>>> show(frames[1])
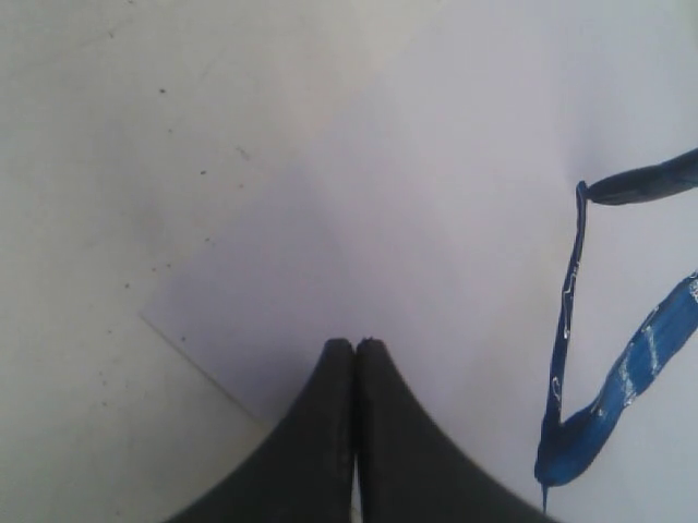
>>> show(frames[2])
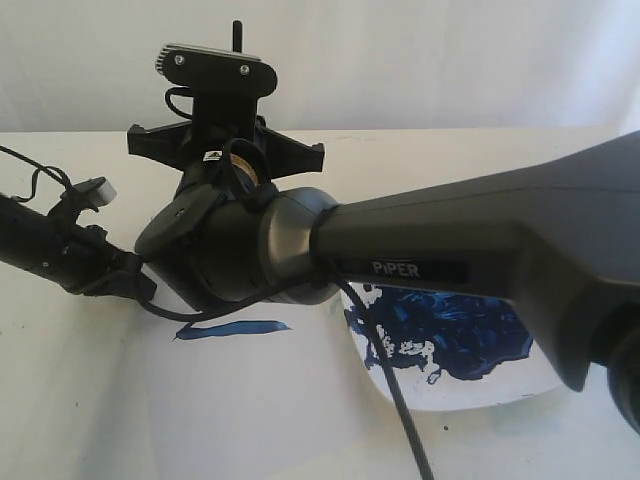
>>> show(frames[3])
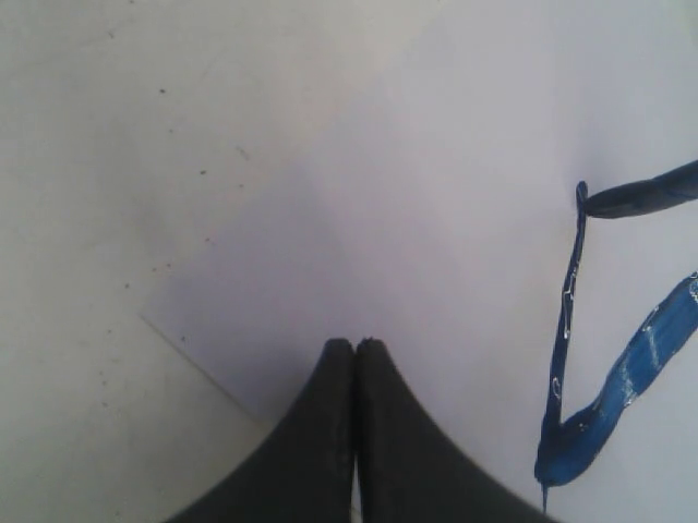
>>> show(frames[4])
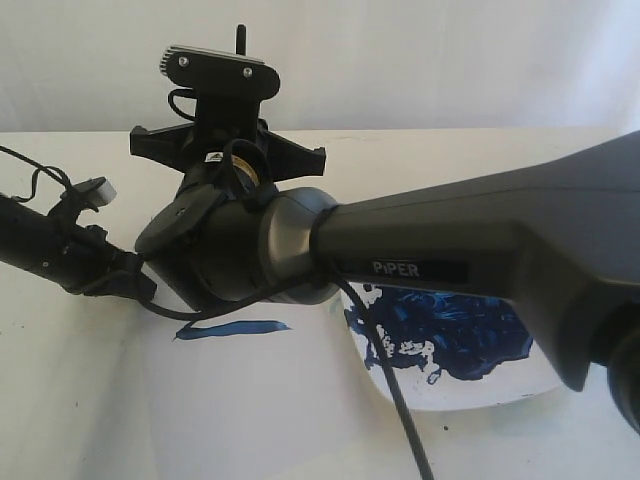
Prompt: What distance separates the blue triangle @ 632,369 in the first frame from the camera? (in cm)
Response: 17.6 centimetres from the camera.

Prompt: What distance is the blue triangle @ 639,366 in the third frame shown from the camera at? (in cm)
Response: It's roughly 17.7 centimetres from the lens.

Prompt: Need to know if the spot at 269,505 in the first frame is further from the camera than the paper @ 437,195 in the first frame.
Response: No

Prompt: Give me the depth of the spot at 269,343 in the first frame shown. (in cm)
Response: About 13.1 centimetres from the camera.

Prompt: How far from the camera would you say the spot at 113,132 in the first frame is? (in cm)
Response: 12.3 centimetres from the camera.

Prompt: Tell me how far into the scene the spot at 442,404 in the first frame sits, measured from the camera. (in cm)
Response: About 15.1 centimetres from the camera.

